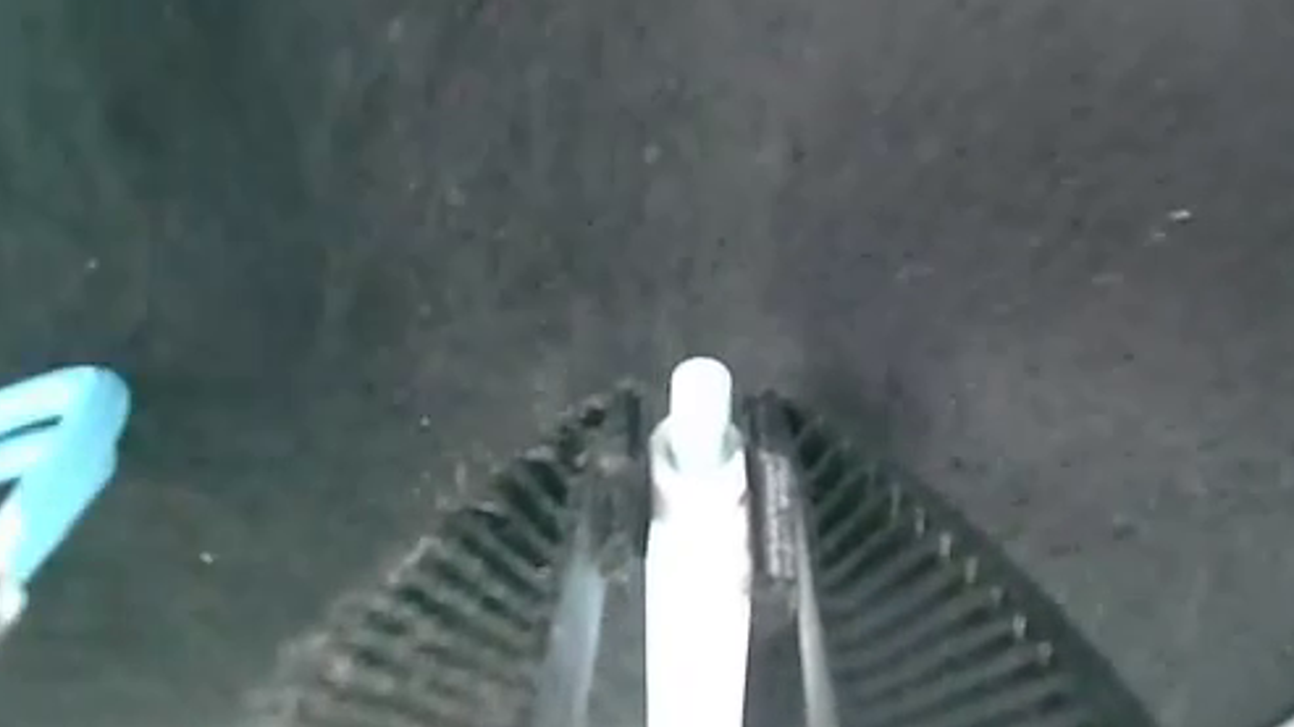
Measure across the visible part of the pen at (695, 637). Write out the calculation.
Real span ≈ 1.1 cm
Edges: (647, 637), (749, 637)
Apparent span = 749 − 647 = 102 px
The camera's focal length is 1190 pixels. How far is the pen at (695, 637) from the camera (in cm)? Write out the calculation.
Distance from the camera = focal length × real span ÷ apparent span = 1190 × 1.1 ÷ 102 = 12.8 cm
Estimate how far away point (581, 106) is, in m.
0.137
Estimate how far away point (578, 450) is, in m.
0.120
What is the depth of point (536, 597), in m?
0.100
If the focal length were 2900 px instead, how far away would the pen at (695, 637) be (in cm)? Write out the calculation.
Distance from the camera = focal length × real span ÷ apparent span = 2900 × 1.1 ÷ 102 = 31.3 cm
